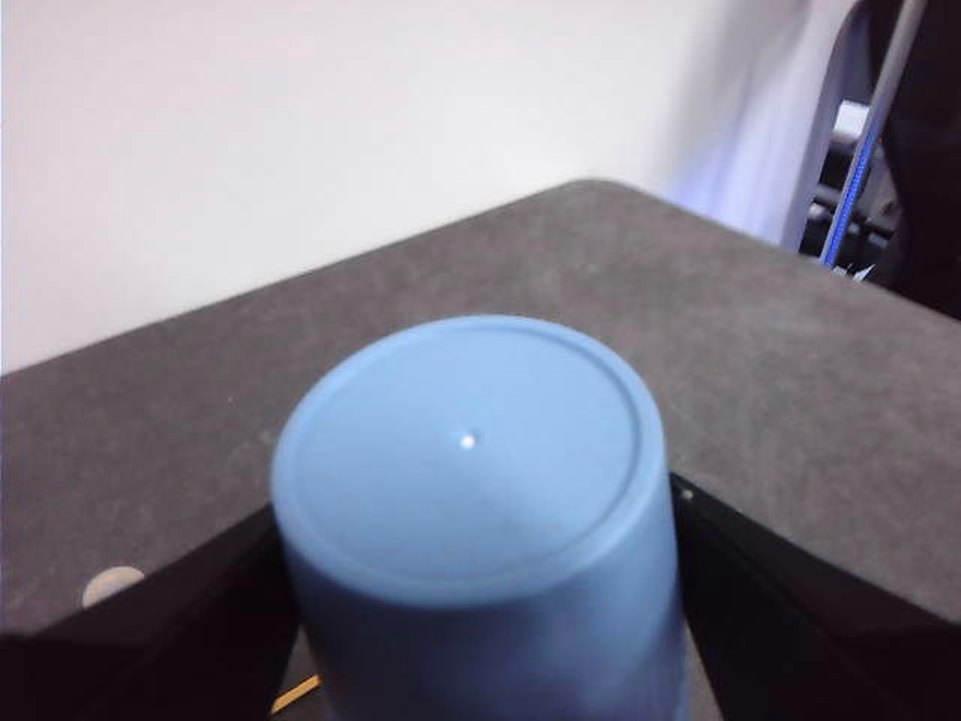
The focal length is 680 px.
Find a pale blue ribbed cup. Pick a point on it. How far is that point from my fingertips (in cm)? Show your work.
Where the fingertips would meet: pixel (491, 499), depth ≈ 13.3 cm
Pale blue ribbed cup: pixel (472, 494), depth ≈ 9.0 cm
Forward = object depth - fingertip depth = 9.0 - 13.3 = -4.3 cm
Right of the fingertips ≈ -0.2 cm
Down from the fingertips ≈ -0.9 cm
Straight-line distance = √(forward² + right² + down²) = √((-4.3)² + (-0.2)² + (-0.9)²) = 4.4 cm
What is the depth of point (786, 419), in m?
0.52
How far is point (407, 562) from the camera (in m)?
0.08
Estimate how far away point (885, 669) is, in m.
0.07
